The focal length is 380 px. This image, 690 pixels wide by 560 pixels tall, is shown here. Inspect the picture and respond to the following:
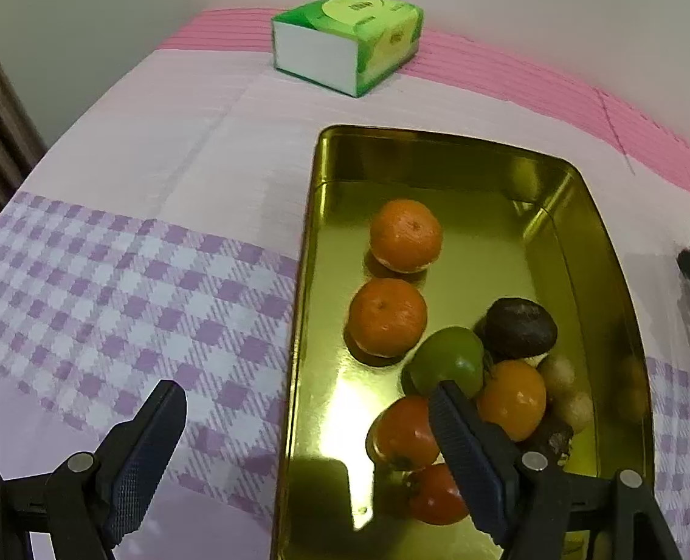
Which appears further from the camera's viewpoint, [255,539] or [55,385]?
[55,385]

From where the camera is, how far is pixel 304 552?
137 mm

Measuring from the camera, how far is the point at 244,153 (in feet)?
0.842

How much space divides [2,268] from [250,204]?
0.204 metres

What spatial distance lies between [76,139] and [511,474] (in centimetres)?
39.0

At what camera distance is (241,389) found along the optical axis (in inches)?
6.89

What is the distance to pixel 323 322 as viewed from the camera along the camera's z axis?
19.6 centimetres

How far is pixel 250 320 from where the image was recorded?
192 mm

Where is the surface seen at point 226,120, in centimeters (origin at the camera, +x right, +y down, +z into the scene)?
(-9.5, -13.2, 27.8)

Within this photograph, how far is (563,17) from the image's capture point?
0.329 metres

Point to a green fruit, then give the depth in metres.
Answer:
[449,368], 0.157 metres

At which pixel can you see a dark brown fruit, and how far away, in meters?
(519,328), 0.174 meters

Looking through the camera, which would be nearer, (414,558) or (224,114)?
(414,558)

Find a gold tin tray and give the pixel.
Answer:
[304,299]

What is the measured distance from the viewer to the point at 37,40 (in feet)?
1.545

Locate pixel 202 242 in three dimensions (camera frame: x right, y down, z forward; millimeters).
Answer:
(-86, -23, 215)

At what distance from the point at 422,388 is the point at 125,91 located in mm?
388

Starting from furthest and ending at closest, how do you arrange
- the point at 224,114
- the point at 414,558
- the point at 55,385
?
the point at 224,114, the point at 55,385, the point at 414,558

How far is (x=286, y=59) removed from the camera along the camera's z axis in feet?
1.006

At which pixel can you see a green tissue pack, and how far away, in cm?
[346, 39], 26.1 cm

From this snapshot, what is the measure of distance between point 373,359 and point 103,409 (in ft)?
0.483
